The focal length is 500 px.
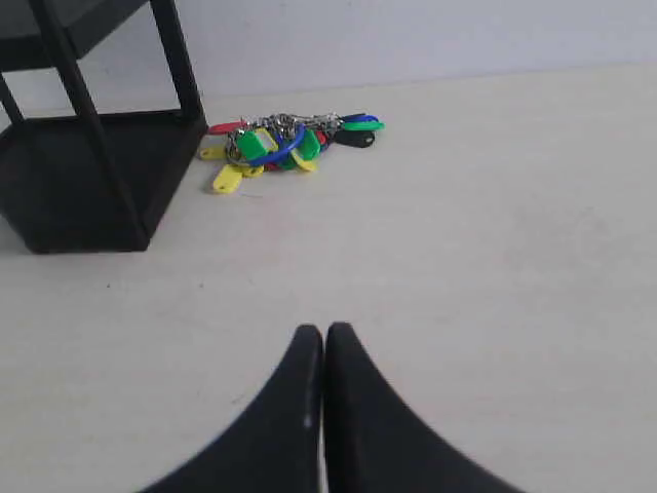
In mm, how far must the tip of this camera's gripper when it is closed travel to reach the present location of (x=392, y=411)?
41

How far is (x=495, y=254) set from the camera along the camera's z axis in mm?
387

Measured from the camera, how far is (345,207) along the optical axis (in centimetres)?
45.4

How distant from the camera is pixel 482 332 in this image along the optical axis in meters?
0.33

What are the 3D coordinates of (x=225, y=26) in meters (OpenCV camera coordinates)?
(-0.123, -0.241, 0.614)

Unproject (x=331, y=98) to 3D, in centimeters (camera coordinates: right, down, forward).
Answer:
(0.5, -16.1, 63.8)

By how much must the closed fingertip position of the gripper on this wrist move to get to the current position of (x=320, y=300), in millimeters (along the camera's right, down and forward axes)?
(-4, 22, 247)

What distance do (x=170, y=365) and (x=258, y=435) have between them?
28.6 centimetres

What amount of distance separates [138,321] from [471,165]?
325 mm

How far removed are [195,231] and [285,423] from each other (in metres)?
0.39

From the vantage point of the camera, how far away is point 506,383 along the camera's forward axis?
29.9 centimetres

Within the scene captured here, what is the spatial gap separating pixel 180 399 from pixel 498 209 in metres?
0.29

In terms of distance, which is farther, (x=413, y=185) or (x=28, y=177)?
(x=28, y=177)

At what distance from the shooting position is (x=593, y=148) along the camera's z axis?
487 mm

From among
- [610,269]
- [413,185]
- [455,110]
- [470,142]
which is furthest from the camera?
[455,110]

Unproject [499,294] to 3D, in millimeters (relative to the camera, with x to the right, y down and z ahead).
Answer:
(120, 48, 355)

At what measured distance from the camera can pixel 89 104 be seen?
1.181 ft

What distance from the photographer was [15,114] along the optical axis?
606 millimetres

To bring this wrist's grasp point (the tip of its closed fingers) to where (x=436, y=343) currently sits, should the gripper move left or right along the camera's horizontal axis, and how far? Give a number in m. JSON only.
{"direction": "right", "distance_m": 0.071}

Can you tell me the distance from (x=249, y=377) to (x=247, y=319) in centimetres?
4.9

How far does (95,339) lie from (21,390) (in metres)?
0.05

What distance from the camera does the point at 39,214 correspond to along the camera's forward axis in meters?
0.46

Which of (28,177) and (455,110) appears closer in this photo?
(28,177)

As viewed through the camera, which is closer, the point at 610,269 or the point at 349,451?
the point at 349,451

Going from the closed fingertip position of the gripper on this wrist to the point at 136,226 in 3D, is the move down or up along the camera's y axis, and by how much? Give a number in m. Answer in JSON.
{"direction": "up", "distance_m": 0.031}

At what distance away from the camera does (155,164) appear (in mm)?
518

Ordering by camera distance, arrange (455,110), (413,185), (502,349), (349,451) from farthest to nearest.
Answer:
(455,110) → (413,185) → (502,349) → (349,451)
